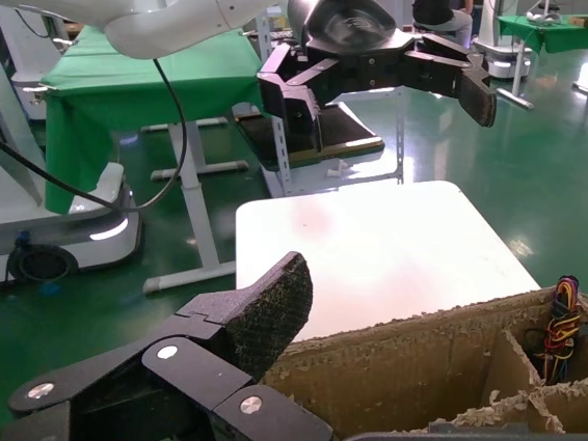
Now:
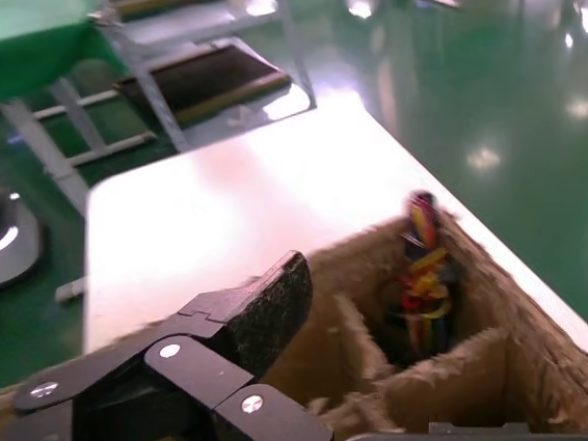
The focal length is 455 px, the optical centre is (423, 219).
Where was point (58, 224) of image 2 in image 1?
[156, 224]
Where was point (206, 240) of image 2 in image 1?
[330, 268]
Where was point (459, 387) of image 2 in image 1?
[577, 402]
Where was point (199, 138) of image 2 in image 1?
[302, 179]
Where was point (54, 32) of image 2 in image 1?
[230, 80]
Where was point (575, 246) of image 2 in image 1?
out of view
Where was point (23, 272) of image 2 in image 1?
[121, 258]
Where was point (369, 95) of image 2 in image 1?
[437, 169]
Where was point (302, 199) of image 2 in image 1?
[408, 253]
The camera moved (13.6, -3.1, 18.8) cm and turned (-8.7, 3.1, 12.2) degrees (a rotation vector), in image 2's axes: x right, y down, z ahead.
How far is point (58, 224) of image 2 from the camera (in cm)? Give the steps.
Match in image 1: (156, 224)
Lens distortion: small
Without the rotation = (156, 224) rotated by (8.7, -3.1, -12.2) degrees = (122, 215)
Disparity in x = 122 - 58 = 64 px
Pixels from centre = 122 - 423 = -301 px
Depth = (focal length * move right - pixels from centre * move ahead) / disparity = (455 * 13.6 - (-301) * 18.8) / 64 = (6188 - (-5658.8)) / 64 = 11846.8 / 64 = 185.1 cm
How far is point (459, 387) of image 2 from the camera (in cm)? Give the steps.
Match in image 1: (577, 402)
Lens distortion: small
Without the rotation = (577, 402) rotated by (8.7, -3.1, -12.2) degrees = (570, 292)
Disparity in x = 570 - 459 = 111 px
Pixels from centre = 570 - 423 = 147 px
Depth = (focal length * move right - pixels from centre * move ahead) / disparity = (455 * 13.6 - 147 * 18.8) / 111 = (6188 - 2763.6) / 111 = 3424.4 / 111 = 30.9 cm
